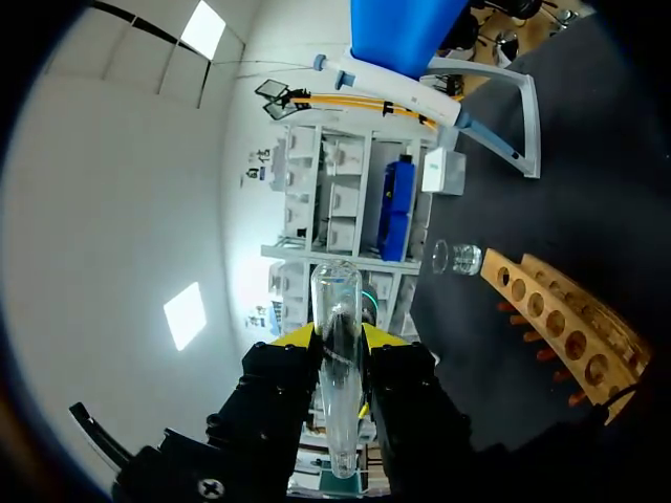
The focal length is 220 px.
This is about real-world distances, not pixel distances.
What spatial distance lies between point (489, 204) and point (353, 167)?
1514 mm

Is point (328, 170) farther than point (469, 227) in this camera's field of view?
Yes

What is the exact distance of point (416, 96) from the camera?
0.158 metres

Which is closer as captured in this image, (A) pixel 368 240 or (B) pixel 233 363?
(A) pixel 368 240

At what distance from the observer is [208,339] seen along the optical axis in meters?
2.350

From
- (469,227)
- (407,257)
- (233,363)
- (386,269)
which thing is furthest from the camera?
(233,363)

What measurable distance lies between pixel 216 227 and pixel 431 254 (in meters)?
2.566

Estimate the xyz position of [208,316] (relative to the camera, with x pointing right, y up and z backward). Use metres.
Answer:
(-1.690, -0.917, -2.374)

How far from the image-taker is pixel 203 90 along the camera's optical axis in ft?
5.059

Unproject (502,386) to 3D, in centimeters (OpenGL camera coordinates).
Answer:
(24.2, -20.9, -21.0)

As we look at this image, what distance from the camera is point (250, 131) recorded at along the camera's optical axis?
217.8cm

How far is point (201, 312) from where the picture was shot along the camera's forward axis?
2.161m

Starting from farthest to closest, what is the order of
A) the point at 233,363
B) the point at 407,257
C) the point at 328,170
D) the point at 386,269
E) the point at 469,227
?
the point at 233,363 > the point at 407,257 > the point at 386,269 > the point at 328,170 > the point at 469,227

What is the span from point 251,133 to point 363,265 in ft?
6.353

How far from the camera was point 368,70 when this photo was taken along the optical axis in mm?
152

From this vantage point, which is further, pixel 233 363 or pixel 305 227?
pixel 233 363

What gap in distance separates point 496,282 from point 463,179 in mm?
329

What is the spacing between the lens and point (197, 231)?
2.075 meters

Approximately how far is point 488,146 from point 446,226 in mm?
355

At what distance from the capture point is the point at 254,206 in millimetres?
2425

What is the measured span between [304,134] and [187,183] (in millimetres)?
1274

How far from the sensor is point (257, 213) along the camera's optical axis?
244.3 cm

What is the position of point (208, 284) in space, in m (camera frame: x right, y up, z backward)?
(-1.636, -0.484, -2.375)
